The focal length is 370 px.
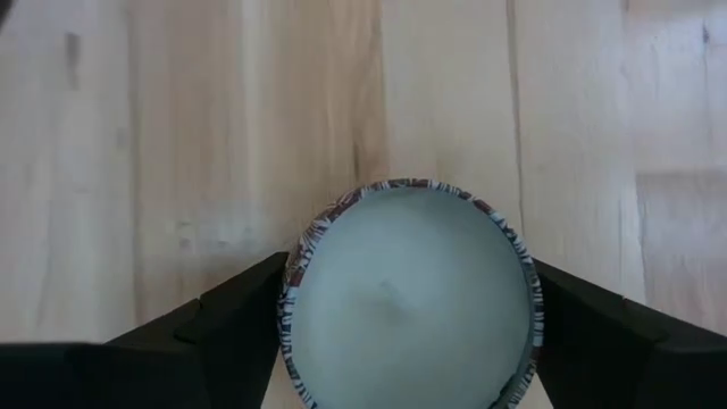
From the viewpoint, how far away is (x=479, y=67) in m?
0.130

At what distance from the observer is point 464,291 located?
3.45 inches

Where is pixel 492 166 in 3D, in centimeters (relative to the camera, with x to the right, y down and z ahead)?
(4.4, -1.4, 12.8)

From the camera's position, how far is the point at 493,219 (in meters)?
0.086

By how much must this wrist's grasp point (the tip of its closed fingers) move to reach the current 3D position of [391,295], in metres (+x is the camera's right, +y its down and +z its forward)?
(-0.004, 0.002, -0.022)

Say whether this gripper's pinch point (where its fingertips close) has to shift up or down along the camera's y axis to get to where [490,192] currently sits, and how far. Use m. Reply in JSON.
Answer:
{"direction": "up", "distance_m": 0.024}

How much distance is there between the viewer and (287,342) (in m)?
0.078

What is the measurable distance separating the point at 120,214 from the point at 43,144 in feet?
0.102

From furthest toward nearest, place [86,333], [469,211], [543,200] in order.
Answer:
[543,200]
[86,333]
[469,211]

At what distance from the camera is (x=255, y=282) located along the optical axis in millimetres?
84

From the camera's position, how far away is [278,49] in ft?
0.400

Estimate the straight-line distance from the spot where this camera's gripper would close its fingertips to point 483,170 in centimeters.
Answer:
4.8

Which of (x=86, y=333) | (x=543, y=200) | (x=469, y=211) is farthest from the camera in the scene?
(x=543, y=200)

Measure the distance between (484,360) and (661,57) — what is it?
137mm

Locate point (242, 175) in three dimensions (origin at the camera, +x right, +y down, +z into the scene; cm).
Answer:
(-4.0, -1.0, 11.7)

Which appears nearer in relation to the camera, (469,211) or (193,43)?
(469,211)

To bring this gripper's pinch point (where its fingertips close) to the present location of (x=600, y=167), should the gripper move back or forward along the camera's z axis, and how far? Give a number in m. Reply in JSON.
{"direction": "forward", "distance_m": 0.023}

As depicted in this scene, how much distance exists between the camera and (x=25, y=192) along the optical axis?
109 millimetres

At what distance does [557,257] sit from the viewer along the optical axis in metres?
0.128

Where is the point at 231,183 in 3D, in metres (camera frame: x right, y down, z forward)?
(-0.043, -0.008, 0.117)

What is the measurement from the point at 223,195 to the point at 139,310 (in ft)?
0.140

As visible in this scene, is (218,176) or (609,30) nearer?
(218,176)

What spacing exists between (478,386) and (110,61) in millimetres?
142

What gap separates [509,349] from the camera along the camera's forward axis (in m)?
0.085

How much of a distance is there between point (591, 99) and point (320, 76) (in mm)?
99

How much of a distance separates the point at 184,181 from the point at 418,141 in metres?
0.077

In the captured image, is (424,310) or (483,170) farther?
(483,170)
